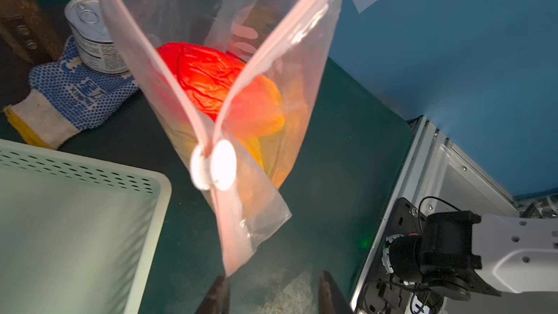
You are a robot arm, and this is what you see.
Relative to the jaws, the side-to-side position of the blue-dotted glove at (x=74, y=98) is 25.9 cm to the left.
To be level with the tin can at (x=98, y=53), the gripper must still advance 24.8 cm.
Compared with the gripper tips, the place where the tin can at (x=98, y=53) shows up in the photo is higher.
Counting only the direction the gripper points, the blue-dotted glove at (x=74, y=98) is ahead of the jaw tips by 24.1 cm.
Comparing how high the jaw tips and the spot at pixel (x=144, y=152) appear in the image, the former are lower.
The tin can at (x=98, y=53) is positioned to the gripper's left.
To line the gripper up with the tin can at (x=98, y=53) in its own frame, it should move 21.6 cm to the left and 4.6 cm up.
